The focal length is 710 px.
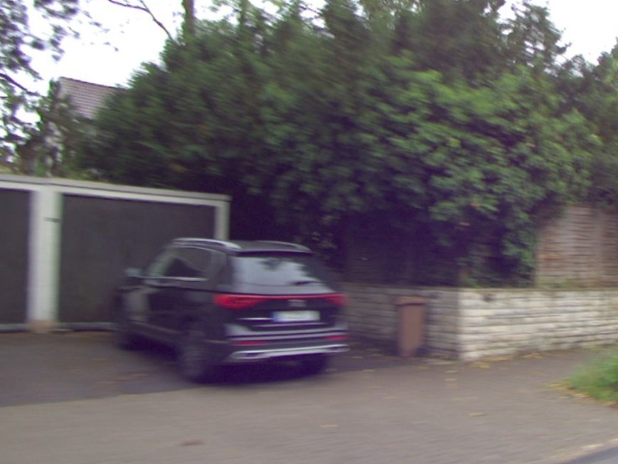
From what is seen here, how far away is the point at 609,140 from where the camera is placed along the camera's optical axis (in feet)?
48.8

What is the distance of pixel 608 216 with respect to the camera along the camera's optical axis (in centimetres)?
1306

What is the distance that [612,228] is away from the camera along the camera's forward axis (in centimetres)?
1317

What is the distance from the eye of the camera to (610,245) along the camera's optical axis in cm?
1307

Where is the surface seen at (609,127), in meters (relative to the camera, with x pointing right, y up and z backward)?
(6.98, 2.27, -14.83)

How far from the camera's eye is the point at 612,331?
12.5 metres

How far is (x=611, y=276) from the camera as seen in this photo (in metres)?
13.1

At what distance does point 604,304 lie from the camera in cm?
1235

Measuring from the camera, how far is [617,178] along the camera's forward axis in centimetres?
1268

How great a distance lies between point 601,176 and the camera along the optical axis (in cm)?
1445
